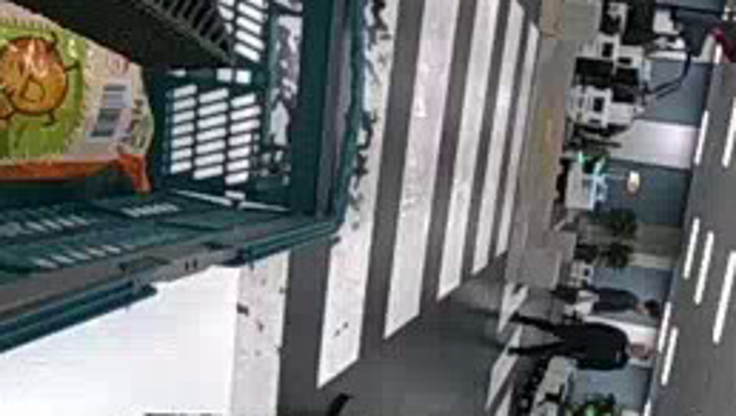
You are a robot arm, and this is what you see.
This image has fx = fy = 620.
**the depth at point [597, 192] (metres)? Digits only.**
9.141

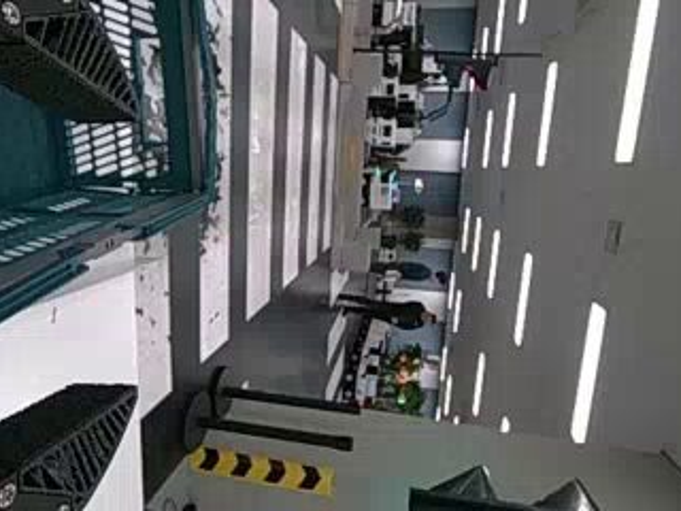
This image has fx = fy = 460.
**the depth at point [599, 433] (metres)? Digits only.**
3.759

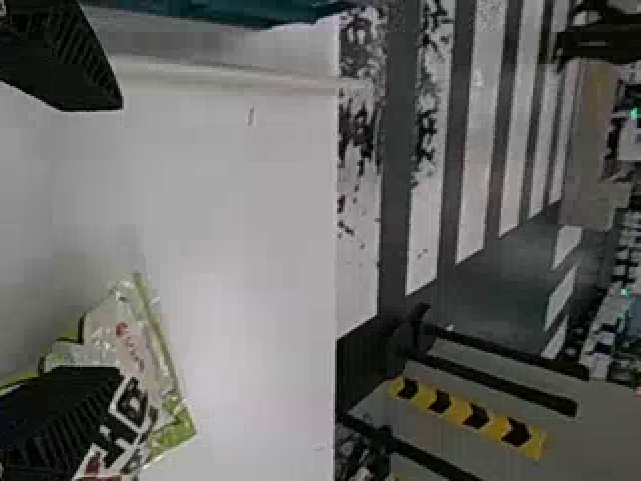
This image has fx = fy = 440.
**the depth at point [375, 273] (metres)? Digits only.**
2.225

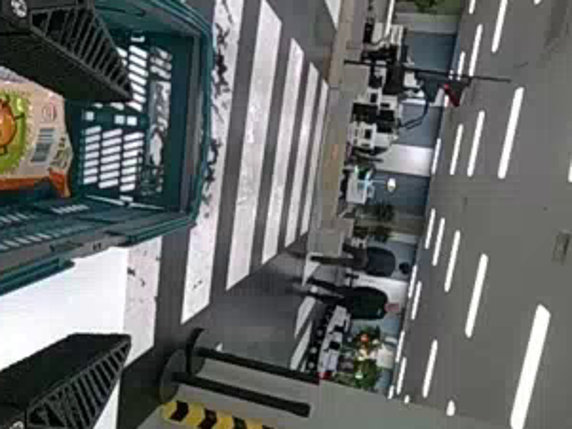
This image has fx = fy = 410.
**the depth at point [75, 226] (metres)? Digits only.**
0.339

